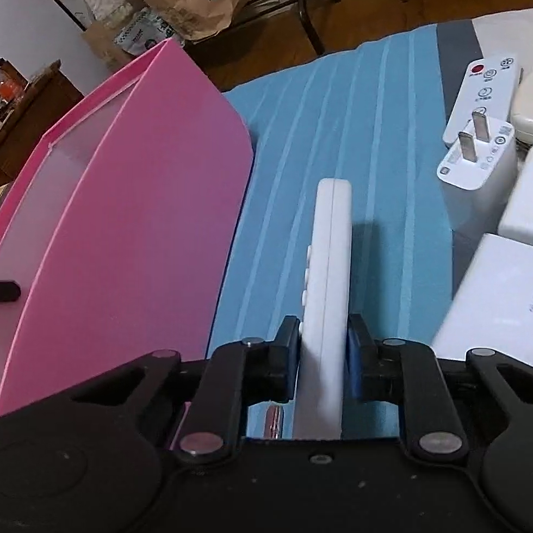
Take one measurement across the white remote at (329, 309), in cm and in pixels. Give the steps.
Real span ≈ 1.5 cm
Opposite edges: (302, 308), (348, 310)
Span in the image = √((348 − 302)² + (310 − 308)²) = 46 px
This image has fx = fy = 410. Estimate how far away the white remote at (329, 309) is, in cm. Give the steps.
Distance from the camera = focal length × real span ÷ span in the image = 410 × 1.5 ÷ 46 = 13.4 cm
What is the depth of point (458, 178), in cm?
16.3
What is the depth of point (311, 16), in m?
1.42
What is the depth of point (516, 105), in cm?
17.8
